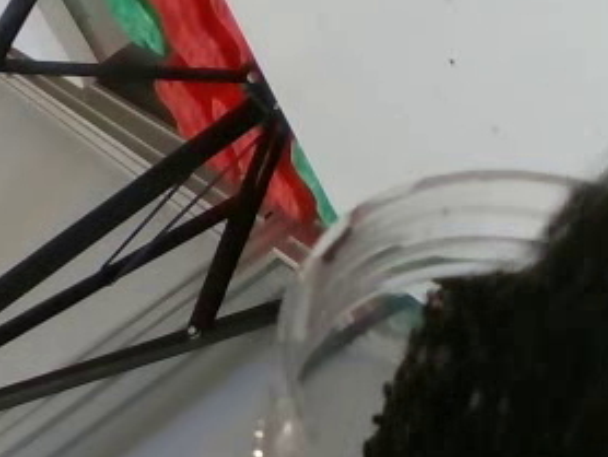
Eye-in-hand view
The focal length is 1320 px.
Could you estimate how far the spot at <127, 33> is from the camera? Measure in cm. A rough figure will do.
126 centimetres.
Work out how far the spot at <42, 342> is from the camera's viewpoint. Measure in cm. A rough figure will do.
124 centimetres.
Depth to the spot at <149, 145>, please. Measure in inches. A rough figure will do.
58 inches.
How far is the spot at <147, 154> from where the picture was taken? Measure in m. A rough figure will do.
1.47 metres.
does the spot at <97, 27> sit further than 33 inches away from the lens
Yes.
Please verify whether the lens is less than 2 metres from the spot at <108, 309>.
Yes.
